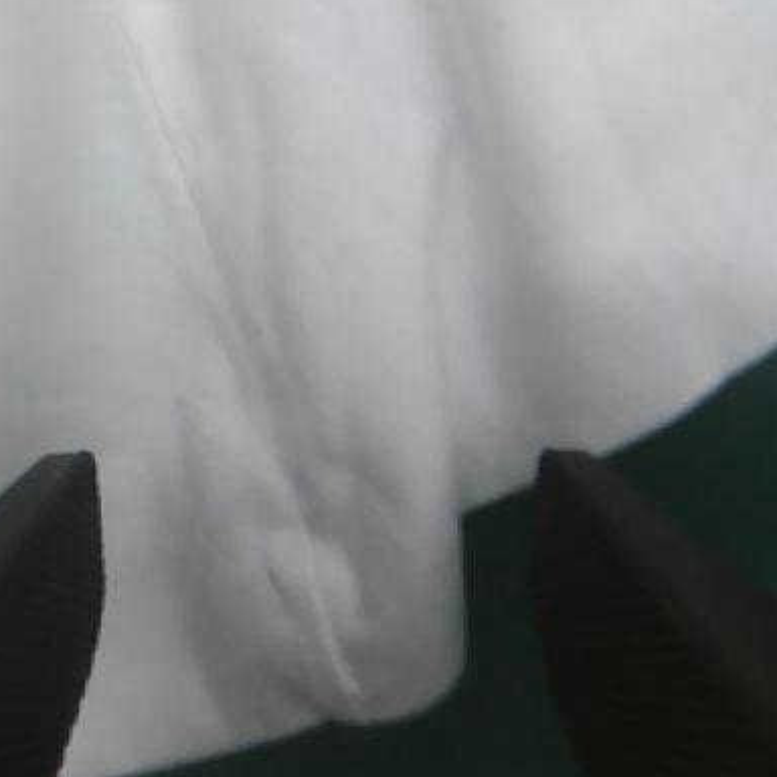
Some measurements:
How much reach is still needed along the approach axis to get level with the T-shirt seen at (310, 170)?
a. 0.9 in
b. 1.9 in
a.
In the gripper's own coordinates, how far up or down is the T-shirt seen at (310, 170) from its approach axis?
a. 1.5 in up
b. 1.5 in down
a.
